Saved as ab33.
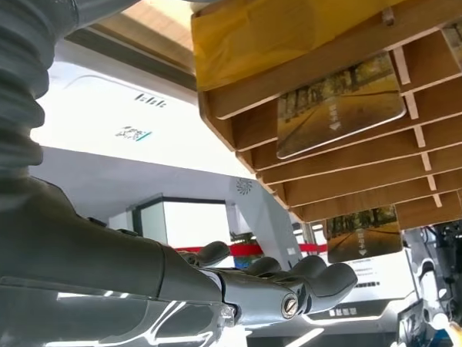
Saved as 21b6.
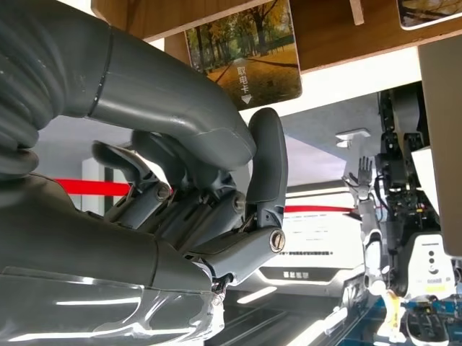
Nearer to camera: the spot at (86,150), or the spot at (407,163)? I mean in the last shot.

The spot at (407,163) is closer.

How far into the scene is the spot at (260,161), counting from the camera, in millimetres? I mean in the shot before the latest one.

Approximately 220 millimetres.

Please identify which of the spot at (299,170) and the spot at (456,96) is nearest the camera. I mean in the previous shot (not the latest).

The spot at (456,96) is closer.

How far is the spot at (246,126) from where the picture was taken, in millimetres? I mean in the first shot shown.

About 205 millimetres from the camera.

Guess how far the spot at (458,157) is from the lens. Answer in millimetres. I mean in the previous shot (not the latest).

Looks like 193 millimetres.

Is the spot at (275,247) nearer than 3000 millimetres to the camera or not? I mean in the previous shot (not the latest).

Yes

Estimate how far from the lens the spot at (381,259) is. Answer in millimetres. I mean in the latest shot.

Depth: 1809 millimetres.

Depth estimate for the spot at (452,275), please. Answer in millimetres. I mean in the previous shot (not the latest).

The depth is 1779 millimetres.

